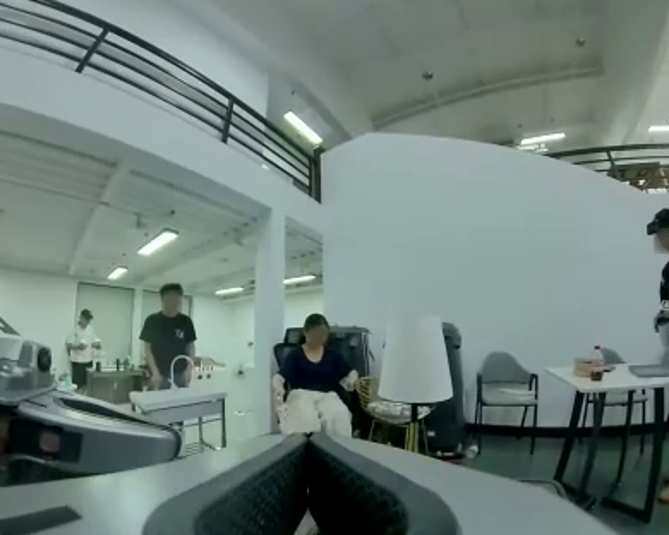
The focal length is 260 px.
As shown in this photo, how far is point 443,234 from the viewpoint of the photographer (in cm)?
269.0

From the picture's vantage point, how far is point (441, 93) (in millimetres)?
5414

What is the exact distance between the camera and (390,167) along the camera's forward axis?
10.392 feet

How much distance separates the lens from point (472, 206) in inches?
102.09

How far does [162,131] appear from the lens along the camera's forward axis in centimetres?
176.9

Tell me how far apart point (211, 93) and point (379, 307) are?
308.0 centimetres

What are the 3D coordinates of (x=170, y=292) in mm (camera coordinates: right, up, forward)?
(-1566, -205, 2192)

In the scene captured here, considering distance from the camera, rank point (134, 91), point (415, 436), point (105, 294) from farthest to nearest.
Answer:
point (105, 294)
point (134, 91)
point (415, 436)

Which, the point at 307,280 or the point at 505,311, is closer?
the point at 505,311

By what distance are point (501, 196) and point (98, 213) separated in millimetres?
4418

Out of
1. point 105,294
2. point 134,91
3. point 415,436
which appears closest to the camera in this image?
point 415,436

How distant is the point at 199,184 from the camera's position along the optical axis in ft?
7.126

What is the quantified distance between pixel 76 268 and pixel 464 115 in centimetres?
944.6

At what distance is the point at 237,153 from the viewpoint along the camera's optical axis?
7.823 ft

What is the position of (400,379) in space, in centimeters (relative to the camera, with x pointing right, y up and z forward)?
(13.3, -21.7, 47.4)

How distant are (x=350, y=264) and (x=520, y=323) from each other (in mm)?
1922

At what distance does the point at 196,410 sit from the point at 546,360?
307.0 cm

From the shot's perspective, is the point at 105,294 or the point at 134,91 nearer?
the point at 134,91

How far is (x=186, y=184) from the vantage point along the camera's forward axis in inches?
84.20

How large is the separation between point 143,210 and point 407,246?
10.635 ft

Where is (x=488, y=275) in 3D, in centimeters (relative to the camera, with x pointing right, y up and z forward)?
(150.4, -4.3, 239.1)

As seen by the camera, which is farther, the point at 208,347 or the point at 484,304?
the point at 208,347

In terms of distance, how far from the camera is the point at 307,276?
5.252m
